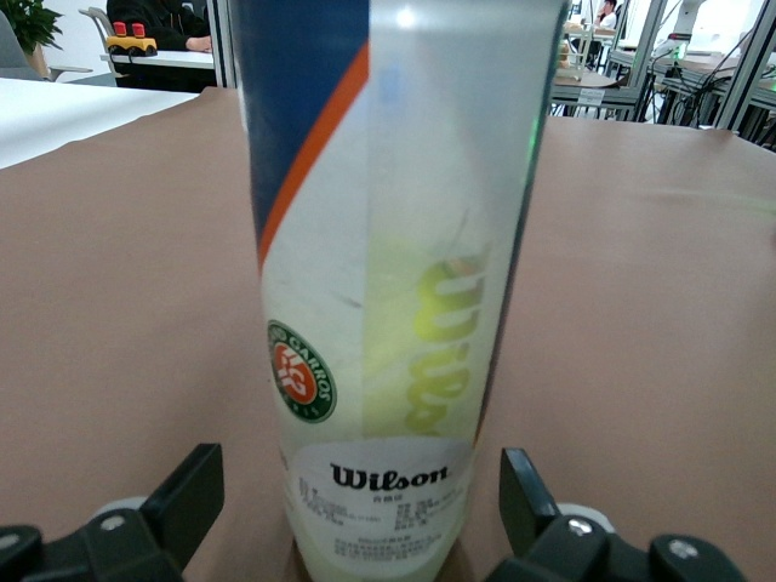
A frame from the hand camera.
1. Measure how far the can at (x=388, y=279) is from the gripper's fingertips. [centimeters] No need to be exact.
approx. 9 cm
